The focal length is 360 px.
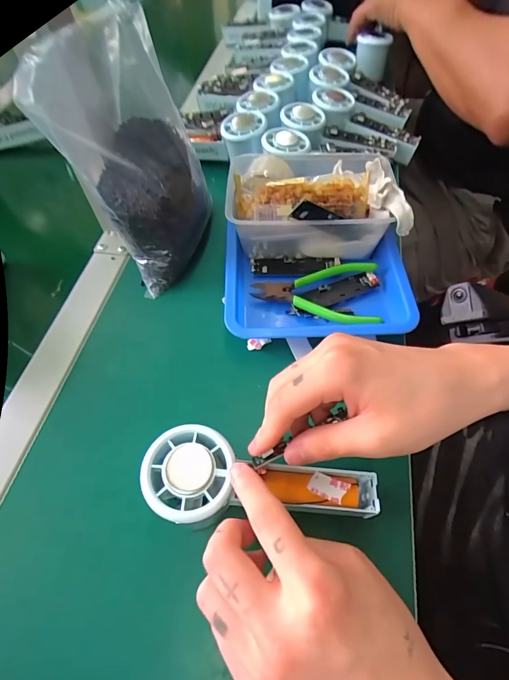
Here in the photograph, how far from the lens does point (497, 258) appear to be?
644 mm

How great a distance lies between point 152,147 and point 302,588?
0.349m

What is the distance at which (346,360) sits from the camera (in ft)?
0.660

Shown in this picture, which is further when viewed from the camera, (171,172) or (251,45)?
(251,45)

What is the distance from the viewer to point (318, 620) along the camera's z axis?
0.498ft

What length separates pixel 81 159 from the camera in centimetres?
29.2

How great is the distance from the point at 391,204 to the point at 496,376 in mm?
192

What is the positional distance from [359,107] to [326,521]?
0.503 metres

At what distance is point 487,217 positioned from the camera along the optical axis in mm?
613

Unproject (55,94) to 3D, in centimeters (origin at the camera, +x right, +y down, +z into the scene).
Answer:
(-15.1, -18.7, 27.8)

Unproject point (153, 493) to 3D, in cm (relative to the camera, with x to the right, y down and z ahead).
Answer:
(-6.0, 9.1, 21.8)

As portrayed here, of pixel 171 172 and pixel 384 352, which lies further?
pixel 171 172

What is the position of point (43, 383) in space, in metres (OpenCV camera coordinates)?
(-0.201, 0.042, 0.350)

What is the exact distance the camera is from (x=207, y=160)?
48.7cm

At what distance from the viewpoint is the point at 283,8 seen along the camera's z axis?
609 millimetres

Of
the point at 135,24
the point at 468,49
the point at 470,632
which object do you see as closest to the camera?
the point at 470,632

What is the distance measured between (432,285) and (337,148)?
0.349 metres

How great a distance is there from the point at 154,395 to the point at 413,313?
27.4 cm

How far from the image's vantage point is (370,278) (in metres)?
0.366

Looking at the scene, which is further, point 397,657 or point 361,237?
point 361,237

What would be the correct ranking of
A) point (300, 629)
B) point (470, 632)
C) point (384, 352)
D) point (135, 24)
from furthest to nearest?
point (135, 24)
point (470, 632)
point (384, 352)
point (300, 629)

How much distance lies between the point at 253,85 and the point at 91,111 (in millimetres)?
273

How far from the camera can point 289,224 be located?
33.8 centimetres
